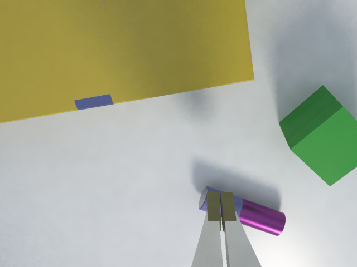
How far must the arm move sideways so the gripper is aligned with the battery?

Right 19 millimeters.

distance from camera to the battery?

About 202 millimeters.

